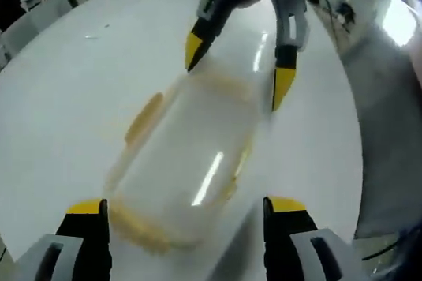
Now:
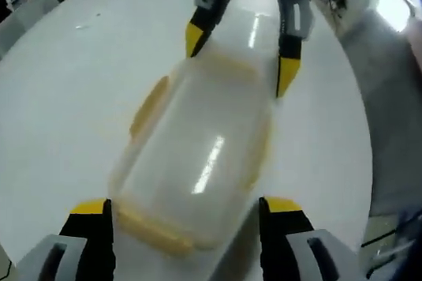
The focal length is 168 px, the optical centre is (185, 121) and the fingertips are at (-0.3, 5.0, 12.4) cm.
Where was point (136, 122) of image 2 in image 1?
[132, 131]
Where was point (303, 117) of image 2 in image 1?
[295, 130]
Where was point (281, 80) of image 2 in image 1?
[277, 92]
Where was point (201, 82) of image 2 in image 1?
[196, 98]
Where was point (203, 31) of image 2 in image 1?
[202, 41]
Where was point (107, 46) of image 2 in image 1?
[114, 57]
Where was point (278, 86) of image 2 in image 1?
[274, 99]
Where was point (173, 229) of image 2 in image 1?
[162, 231]
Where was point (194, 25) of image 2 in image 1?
[194, 35]
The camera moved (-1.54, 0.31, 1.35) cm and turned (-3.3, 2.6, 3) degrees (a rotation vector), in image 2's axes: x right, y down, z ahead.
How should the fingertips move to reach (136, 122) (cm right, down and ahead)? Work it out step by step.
Same point in image 1: (132, 131)
Lens distortion: too large to triangulate
Depth ≈ 15.9 cm
Right of the camera ≈ -4.8 cm
Down from the camera ≈ 0.1 cm
Offset = (right, down, depth) − fingertips = (-4.8, 0.1, 15.9) − (-0.3, 5.0, 12.4) = (-4.5, -4.9, 3.5) cm
Between the fingers? no
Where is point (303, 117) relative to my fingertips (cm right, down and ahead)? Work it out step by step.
Same point in image 1: (295, 130)
Lens distortion: too large to triangulate
Depth ≈ 15.5 cm
Right of the camera ≈ 13.2 cm
Down from the camera ≈ -0.5 cm
Offset = (right, down, depth) − fingertips = (13.2, -0.5, 15.5) − (-0.3, 5.0, 12.4) = (13.5, -5.5, 3.1) cm
Between the fingers? no
